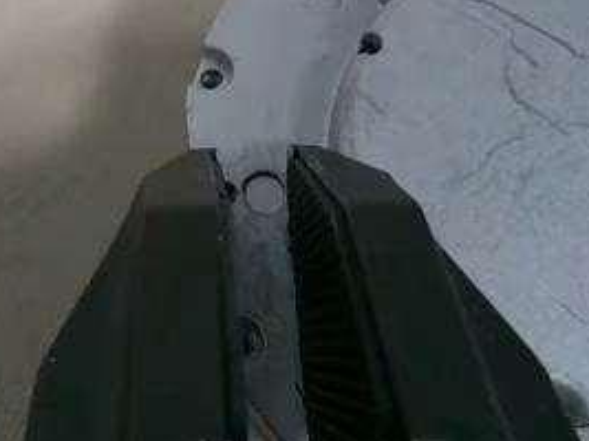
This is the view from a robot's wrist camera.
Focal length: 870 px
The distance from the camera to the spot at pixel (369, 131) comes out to 10.3 cm.
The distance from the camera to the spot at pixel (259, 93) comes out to 10.5 cm.
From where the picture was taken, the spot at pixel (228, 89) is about 10.6 cm away.
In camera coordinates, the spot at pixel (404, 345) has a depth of 6.6 cm.
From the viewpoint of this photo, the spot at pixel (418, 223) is 7.7 cm away.
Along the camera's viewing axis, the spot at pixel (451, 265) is 7.5 cm out.
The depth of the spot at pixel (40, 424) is 6.3 cm.
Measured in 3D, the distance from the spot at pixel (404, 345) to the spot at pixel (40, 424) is 2.7 cm.
